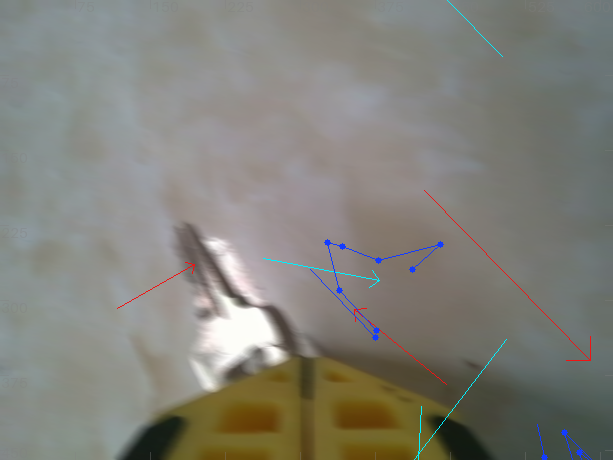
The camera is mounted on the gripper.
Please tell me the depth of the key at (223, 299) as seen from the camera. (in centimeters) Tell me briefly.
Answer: The key at (223, 299) is at a depth of 10.6 centimetres.
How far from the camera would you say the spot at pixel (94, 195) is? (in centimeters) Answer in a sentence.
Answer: From the look of it, the spot at pixel (94, 195) is 12.5 centimetres from the camera.
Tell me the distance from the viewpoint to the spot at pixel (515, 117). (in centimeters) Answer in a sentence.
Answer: The distance between the lens and the spot at pixel (515, 117) is 8.8 centimetres.
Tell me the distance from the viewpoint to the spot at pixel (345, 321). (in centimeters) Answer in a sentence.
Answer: The z-distance from the camera to the spot at pixel (345, 321) is 9.5 centimetres.
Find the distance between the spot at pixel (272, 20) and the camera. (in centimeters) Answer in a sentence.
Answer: From the look of it, the spot at pixel (272, 20) is 11.2 centimetres from the camera.
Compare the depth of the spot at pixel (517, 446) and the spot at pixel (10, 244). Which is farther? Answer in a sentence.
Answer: Between the spot at pixel (517, 446) and the spot at pixel (10, 244), the one lying at greater depth is the spot at pixel (10, 244).
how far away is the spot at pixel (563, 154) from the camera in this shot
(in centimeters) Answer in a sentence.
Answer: The range from the camera to the spot at pixel (563, 154) is 8.4 centimetres.
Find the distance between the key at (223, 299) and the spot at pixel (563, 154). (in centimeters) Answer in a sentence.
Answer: The distance from the key at (223, 299) to the spot at pixel (563, 154) is 9.2 centimetres.
